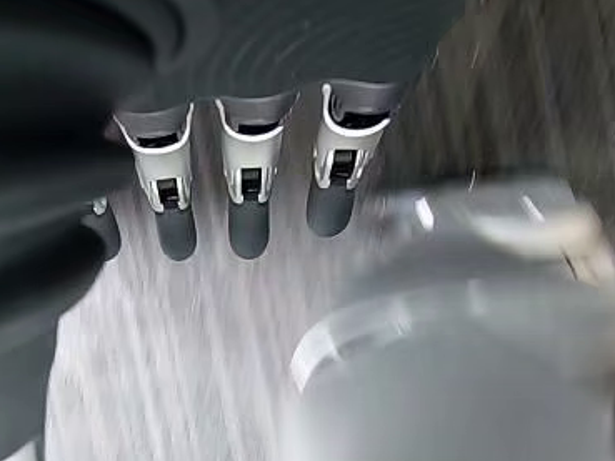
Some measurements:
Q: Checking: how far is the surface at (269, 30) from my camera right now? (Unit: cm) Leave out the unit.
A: 8.7
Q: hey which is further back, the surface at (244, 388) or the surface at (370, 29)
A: surface at (244, 388)
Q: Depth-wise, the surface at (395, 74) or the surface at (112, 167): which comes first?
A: surface at (112, 167)
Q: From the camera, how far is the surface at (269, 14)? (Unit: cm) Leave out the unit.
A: 8.4
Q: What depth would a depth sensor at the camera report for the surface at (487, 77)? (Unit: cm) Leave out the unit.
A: 66.2
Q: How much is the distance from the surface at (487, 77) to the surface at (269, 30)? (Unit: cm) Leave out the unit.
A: 62.2
